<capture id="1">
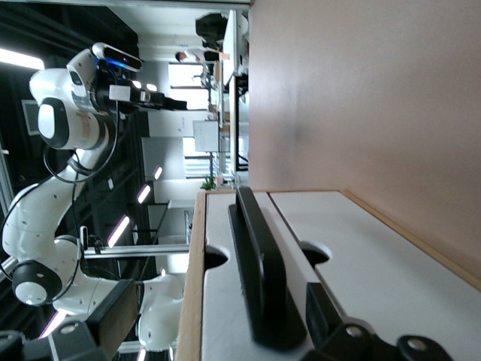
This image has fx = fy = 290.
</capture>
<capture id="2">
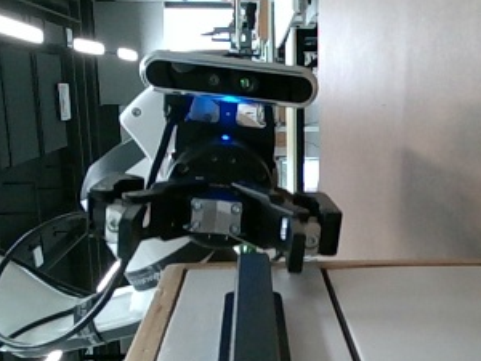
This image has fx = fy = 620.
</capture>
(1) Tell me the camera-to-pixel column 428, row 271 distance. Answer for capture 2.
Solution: 34.6 cm
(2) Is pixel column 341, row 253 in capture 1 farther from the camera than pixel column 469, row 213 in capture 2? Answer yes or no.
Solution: no
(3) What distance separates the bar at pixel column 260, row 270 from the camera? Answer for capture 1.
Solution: 15.8 cm
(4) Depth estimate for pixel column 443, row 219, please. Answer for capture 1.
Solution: 23.6 cm
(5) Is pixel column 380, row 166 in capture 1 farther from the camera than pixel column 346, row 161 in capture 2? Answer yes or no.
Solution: no
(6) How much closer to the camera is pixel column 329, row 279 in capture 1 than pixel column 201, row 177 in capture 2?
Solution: 20.7 cm
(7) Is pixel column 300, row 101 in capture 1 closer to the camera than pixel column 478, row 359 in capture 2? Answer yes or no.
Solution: no
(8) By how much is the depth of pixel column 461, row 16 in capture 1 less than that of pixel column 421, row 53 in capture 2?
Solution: 35.1 cm
